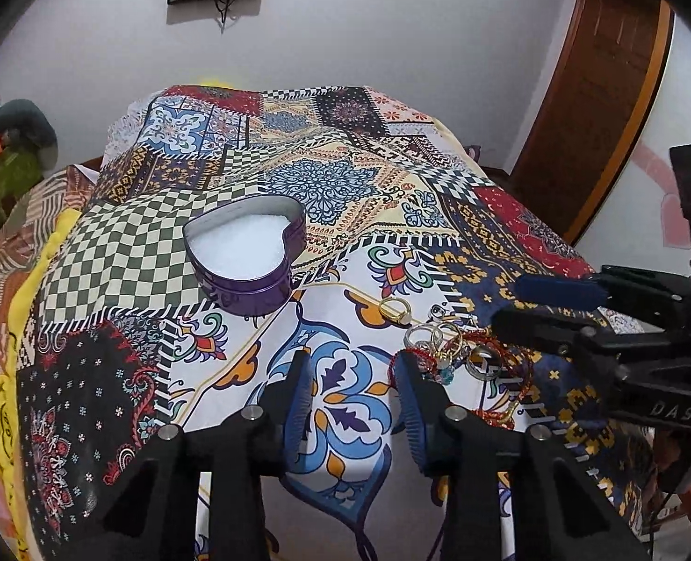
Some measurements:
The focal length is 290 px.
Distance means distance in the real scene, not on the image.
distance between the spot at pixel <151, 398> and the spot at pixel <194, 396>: 0.031 metres
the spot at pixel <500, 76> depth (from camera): 1.271 metres
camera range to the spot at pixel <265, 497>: 0.089 metres
